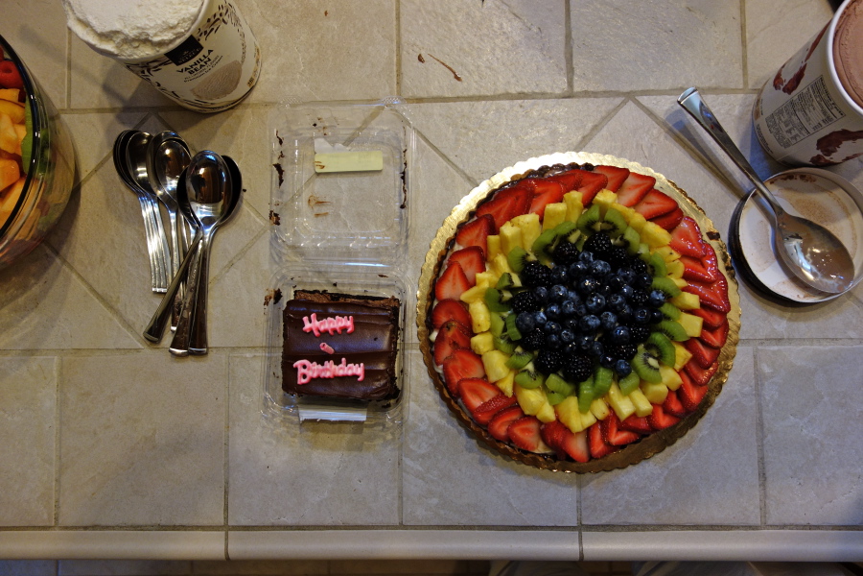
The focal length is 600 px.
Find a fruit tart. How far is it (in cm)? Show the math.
Position in the image: (578, 311)
Edges: (434, 239), (719, 386)
Size in the image = √((719 - 434)² + (386 - 239)²) = 321 px
Real size ≈ 25.4 cm
Depth = focal length · real size / size in the image = 600 · 25.4 / 321 = 47.5 cm
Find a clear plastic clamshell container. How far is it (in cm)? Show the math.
Position in the image: (338, 234)
Edges: (324, 419), (347, 108)
Size in the image = √((347 - 324)² + (419 - 108)²) = 312 px
Real size ≈ 28.5 cm
Depth = focal length · real size / size in the image = 600 · 28.5 / 312 = 54.8 cm
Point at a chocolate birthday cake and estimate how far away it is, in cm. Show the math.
Position in the image: (340, 346)
Edges: (284, 337), (395, 354)
Size in the image = √((395 - 284)² + (354 - 337)²) = 112 px
Real size ≈ 9.5 cm
Depth = focal length · real size / size in the image = 600 · 9.5 / 112 = 50.9 cm
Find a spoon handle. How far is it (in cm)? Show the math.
Position in the image: (725, 142)
Edges: (685, 91), (782, 213)
Size in the image = √((782 - 685)² + (213 - 91)²) = 156 px
Real size ≈ 13.5 cm
Depth = focal length · real size / size in the image = 600 · 13.5 / 156 = 51.9 cm
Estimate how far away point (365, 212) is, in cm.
54.9
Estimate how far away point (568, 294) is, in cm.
46.4
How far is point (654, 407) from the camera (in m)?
0.475
